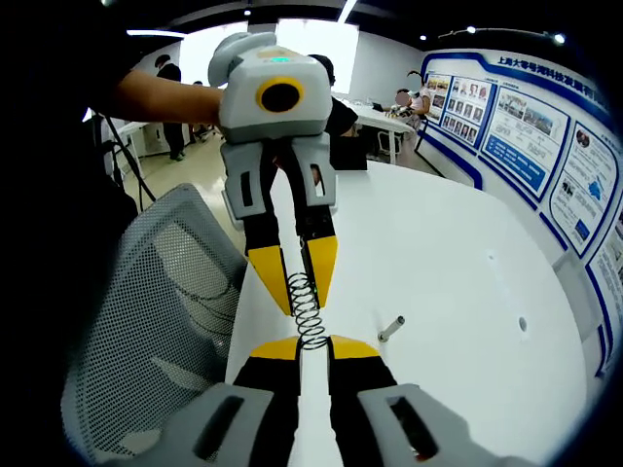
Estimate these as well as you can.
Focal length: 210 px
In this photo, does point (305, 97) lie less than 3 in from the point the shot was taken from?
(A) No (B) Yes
(A)
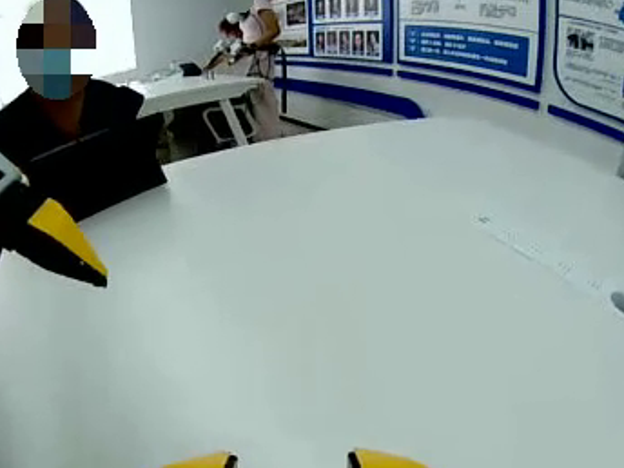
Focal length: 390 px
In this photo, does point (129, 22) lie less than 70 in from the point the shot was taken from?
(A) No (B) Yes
(A)
